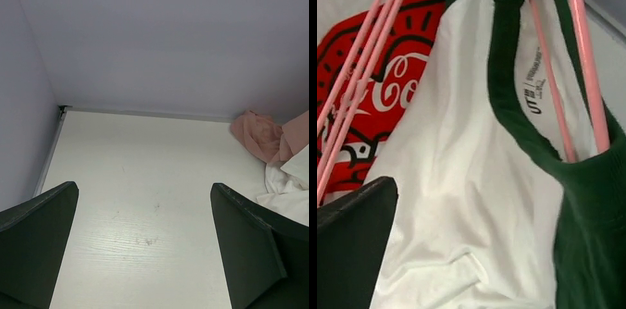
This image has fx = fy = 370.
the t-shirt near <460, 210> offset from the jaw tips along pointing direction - 14.4 centimeters
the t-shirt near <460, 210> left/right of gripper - Left
